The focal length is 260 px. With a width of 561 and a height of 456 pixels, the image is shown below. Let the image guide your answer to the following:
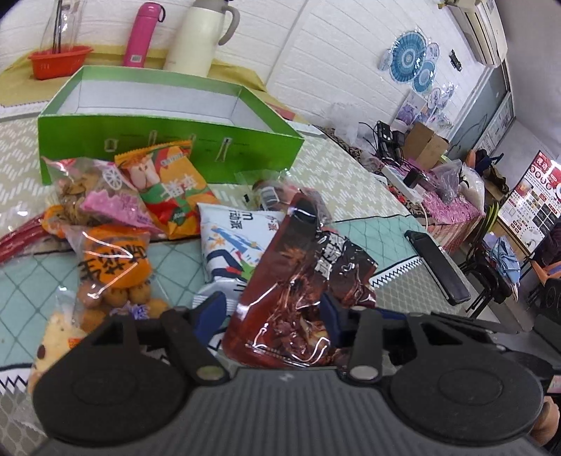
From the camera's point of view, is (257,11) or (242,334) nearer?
(242,334)

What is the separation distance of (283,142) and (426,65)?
1436 millimetres

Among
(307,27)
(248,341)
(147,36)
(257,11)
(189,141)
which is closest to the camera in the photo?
(248,341)

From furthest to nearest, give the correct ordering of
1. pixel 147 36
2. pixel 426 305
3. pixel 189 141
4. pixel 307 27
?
pixel 307 27, pixel 147 36, pixel 426 305, pixel 189 141

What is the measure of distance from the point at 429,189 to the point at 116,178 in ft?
4.138

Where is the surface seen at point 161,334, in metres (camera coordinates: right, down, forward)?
(-0.046, 0.036, 0.081)

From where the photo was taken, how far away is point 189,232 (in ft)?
0.640

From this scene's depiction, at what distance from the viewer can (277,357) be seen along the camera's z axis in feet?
0.442

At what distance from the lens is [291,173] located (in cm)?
36.6

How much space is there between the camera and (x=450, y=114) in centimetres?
162.0

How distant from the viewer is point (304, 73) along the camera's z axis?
2.830 feet

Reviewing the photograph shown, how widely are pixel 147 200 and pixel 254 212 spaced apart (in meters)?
0.090

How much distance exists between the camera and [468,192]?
1534mm

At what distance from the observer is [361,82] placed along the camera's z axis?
1.027 m

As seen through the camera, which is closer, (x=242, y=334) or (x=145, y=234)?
(x=242, y=334)

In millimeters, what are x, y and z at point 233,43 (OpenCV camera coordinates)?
(-175, -598, 651)

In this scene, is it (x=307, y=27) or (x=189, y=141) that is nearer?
(x=189, y=141)

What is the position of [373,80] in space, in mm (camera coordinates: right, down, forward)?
(399, -728, 1044)

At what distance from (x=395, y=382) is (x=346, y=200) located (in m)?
0.349

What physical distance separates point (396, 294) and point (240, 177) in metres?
0.213

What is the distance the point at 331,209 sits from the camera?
1.125ft

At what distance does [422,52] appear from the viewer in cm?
102.3

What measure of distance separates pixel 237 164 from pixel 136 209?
0.422 feet
